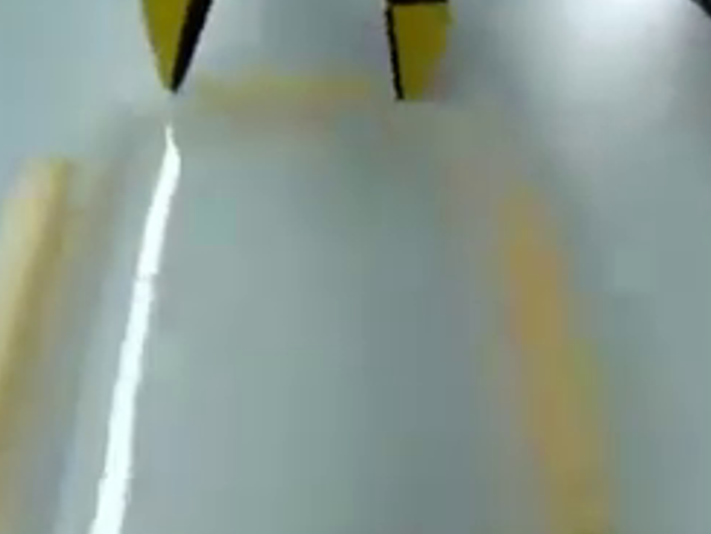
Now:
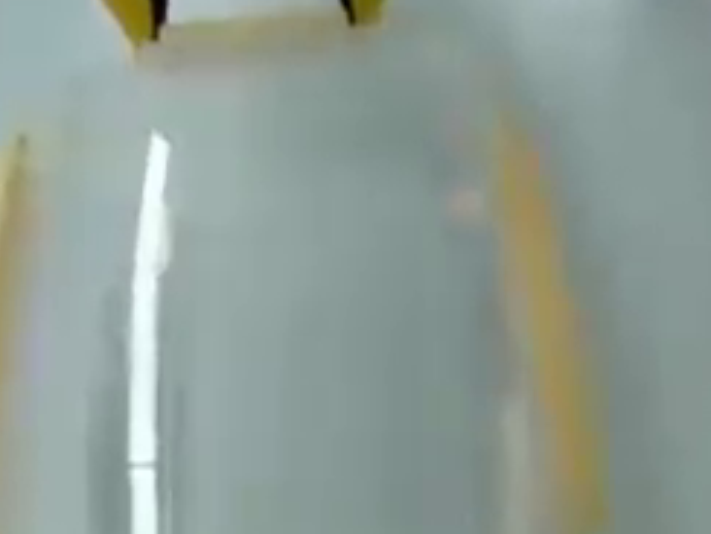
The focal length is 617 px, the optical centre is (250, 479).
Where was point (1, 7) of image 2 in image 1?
out of view
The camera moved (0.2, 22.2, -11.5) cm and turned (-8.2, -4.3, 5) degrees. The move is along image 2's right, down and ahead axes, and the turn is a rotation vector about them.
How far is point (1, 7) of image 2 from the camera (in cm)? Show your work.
Match in image 1: out of view, so can't triangulate
Depth by eye ~ 29.9 cm
